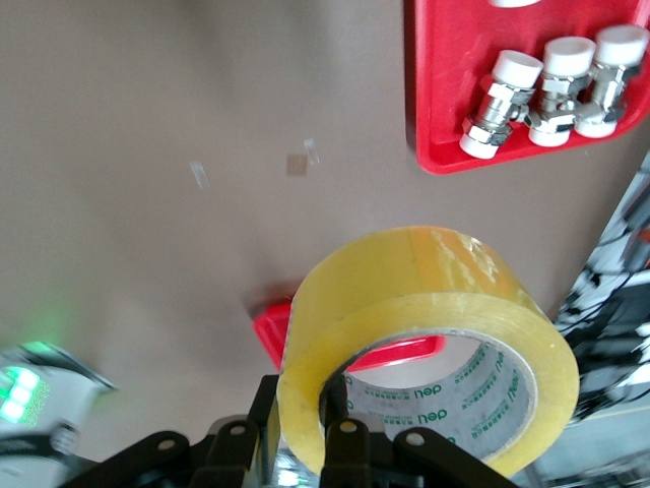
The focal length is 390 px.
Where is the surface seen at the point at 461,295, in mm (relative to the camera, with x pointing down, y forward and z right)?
(15, 123, 42)

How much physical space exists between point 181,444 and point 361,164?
394 mm

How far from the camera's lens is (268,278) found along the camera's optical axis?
59.3cm

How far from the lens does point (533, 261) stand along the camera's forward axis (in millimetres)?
654

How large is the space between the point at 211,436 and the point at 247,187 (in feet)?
1.22

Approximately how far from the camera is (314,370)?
13.5cm

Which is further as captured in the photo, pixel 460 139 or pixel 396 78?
pixel 460 139

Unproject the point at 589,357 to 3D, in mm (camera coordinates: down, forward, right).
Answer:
(252, 903, 605)

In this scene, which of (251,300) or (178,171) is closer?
(178,171)

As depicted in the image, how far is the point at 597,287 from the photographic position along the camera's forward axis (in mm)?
729

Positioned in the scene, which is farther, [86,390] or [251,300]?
[86,390]

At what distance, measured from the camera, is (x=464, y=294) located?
0.402 feet

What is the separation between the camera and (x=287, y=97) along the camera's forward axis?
392 mm

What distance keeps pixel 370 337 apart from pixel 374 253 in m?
0.04

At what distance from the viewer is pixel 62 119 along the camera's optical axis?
0.38 meters

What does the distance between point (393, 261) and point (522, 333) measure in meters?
0.05

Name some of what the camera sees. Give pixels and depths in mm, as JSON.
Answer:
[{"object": "tape", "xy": [427, 325], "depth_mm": 128}]

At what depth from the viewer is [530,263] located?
2.158 feet
